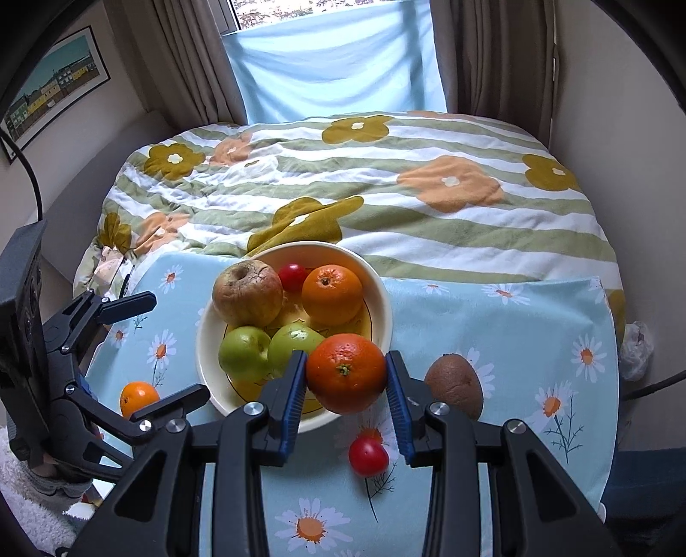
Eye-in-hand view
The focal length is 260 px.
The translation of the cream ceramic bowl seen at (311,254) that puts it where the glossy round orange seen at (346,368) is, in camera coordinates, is 1 in to the right, 3 in down and 7 in back.
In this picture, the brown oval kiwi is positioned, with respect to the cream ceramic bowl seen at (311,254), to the right.
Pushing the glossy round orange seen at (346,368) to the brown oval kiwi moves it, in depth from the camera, farther
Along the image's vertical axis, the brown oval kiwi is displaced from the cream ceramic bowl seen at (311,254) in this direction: down.
